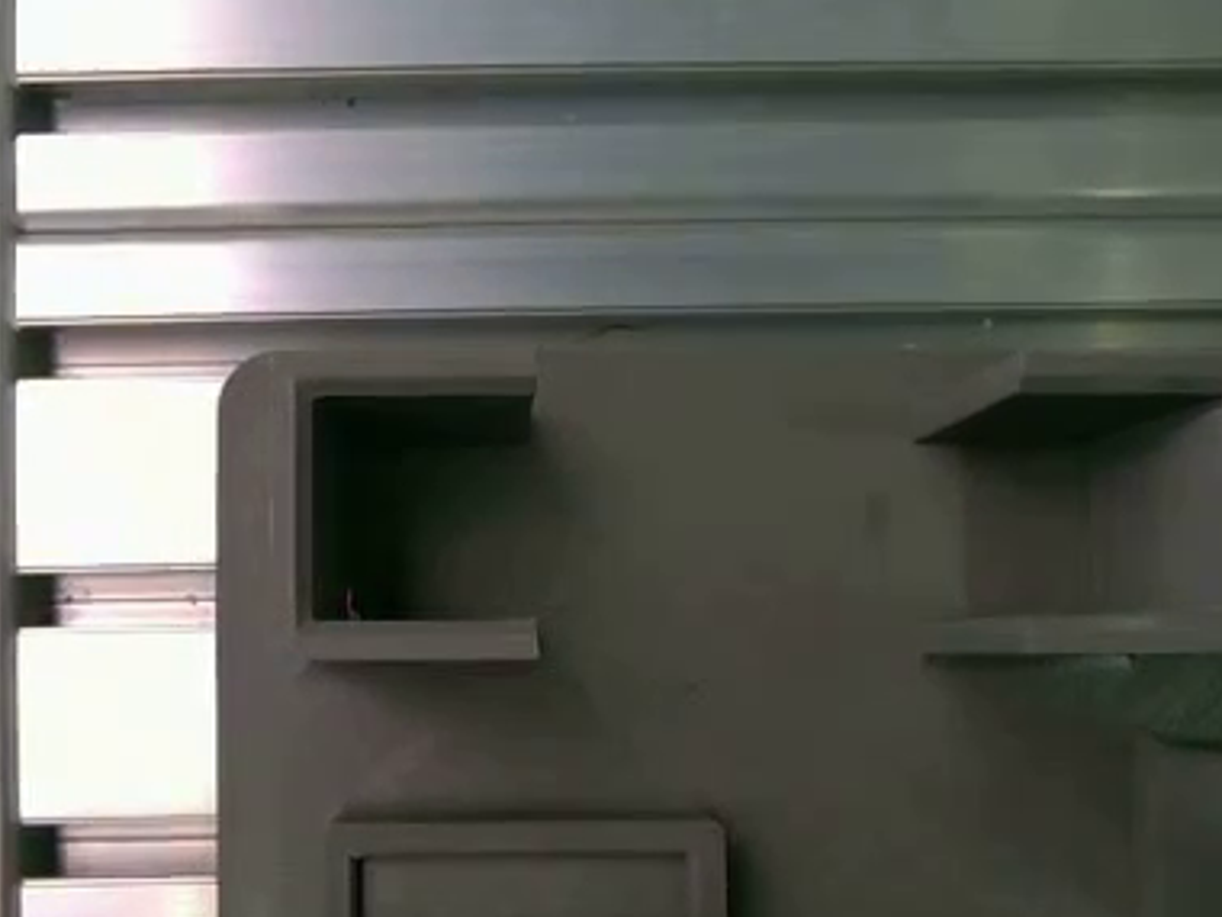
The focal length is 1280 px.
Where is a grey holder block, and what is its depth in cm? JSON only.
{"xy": [619, 879], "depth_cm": 18.5}
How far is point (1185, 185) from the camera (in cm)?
20.6
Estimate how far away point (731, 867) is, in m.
0.195
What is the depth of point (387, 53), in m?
0.206
